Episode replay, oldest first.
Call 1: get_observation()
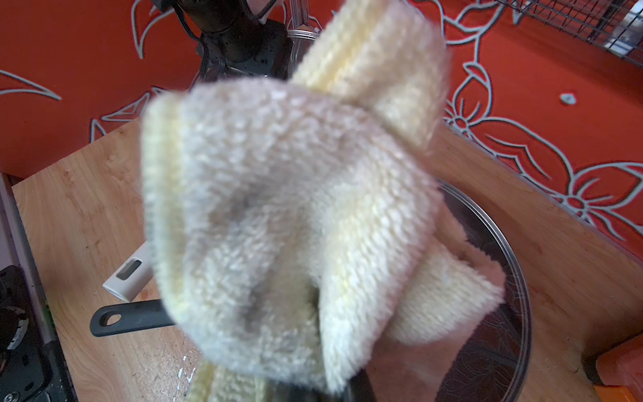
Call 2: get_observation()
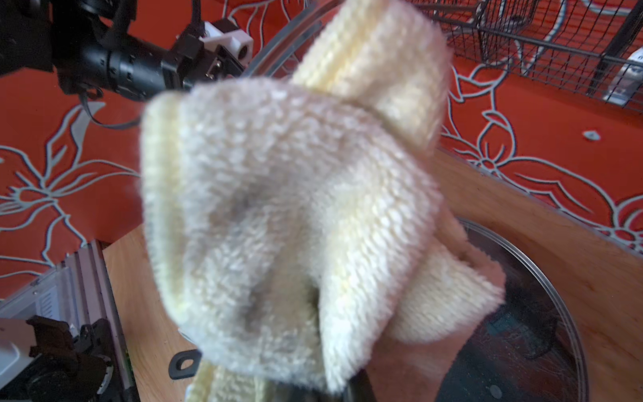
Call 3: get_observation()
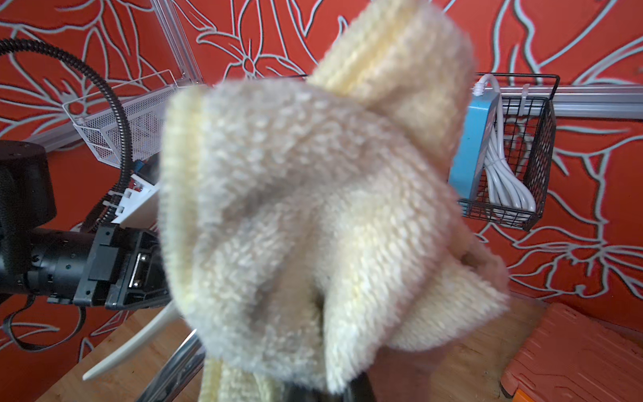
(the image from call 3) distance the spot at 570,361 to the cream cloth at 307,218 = 56.5 cm
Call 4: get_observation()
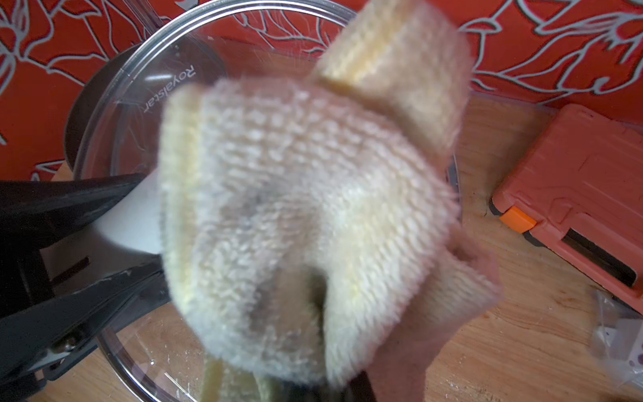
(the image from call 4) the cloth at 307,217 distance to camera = 6.1 cm
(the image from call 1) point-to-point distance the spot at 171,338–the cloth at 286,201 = 42.1 cm
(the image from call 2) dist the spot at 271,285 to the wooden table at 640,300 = 57.3 cm
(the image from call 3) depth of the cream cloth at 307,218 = 6.5 cm
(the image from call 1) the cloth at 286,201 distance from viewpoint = 6.2 cm
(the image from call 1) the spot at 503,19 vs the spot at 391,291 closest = the spot at 391,291
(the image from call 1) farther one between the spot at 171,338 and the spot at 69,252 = the spot at 69,252
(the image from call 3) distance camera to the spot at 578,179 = 40.5 cm
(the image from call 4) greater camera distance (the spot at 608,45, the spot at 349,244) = the spot at 608,45
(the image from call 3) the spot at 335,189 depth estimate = 6.1 cm
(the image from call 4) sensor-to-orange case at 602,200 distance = 33.0 cm
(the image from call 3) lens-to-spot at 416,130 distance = 6.4 cm
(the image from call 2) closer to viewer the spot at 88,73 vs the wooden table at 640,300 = the spot at 88,73
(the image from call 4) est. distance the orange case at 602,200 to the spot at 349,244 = 44.4 cm
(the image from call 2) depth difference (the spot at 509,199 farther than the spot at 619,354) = 16.0 cm
